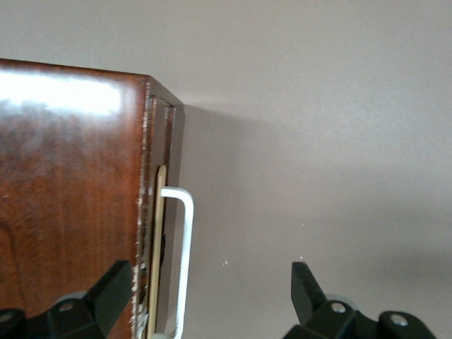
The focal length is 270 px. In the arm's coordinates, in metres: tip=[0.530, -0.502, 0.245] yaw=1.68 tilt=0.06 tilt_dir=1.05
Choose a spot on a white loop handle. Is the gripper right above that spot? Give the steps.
White loop handle: at (185, 262)
Going straight down, the gripper lands at: (213, 193)
Error right in the picture: about -0.027 m
Error up in the picture: about -0.037 m
Picture right, in the arm's axes = (cos(yaw), sin(yaw)) = (cos(1.68), sin(1.68)) = (-0.109, 0.994)
Picture up, in the arm's axes = (-sin(yaw), cos(yaw)) = (-0.994, -0.109)
Move = error right * picture right + error up * picture up = -0.027 * (-0.109, 0.994) + (-0.037) * (-0.994, -0.109) = (0.040, -0.023) m
Goal = tip + move = (0.530, -0.502) + (0.040, -0.023) = (0.570, -0.525) m
Length of the move = sqrt(0.040^2 + (-0.023)^2) = 0.046 m
Lined up (within 0.02 m)? 0.046 >= 0.02, so no
